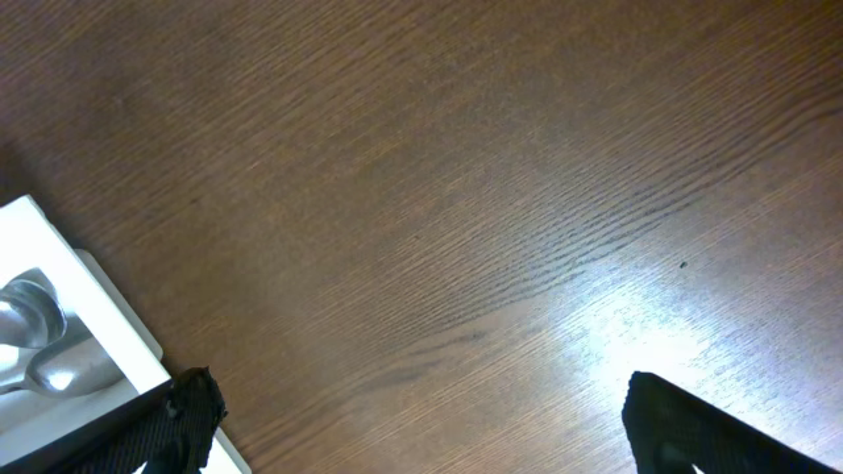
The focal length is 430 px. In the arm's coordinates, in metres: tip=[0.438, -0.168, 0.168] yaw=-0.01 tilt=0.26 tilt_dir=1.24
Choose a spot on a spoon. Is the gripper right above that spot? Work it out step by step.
Spoon: pixel (71, 369)
Spot straight below the gripper: (394, 241)
Offset right in the picture ≈ -0.190 m
Offset up in the picture ≈ -0.072 m
Picture right, in the arm's axes = (cos(yaw), sin(yaw)) = (cos(-0.01), sin(-0.01)) = (1.000, -0.010)
Picture up, in the arm's axes = (-sin(yaw), cos(yaw)) = (0.010, 1.000)
Move = offset right × picture right + offset up × picture up = -0.190 × (1.000, -0.010) + (-0.072) × (0.010, 1.000) = (-0.191, -0.070) m
New position = tip + move = (0.438, -0.168) + (-0.191, -0.070) = (0.247, -0.238) m
Distance to move = √((-0.191)² + (-0.070)²) = 0.203 m
Lined up (within 0.02 m)? 0.203 ≥ 0.02, so no
